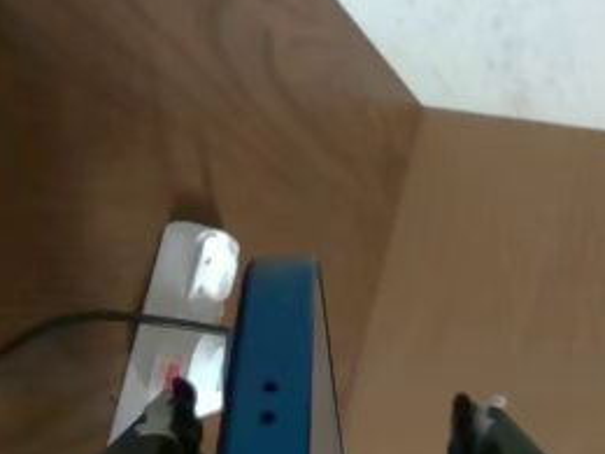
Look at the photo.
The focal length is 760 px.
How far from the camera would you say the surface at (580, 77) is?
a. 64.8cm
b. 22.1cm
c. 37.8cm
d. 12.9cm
a
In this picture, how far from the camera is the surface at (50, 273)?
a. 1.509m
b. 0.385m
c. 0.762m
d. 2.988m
b
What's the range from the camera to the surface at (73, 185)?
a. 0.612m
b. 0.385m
b
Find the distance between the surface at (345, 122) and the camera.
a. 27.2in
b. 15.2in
a
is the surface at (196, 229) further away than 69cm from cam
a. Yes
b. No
b
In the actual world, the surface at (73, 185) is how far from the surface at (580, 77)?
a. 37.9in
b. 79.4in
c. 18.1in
c
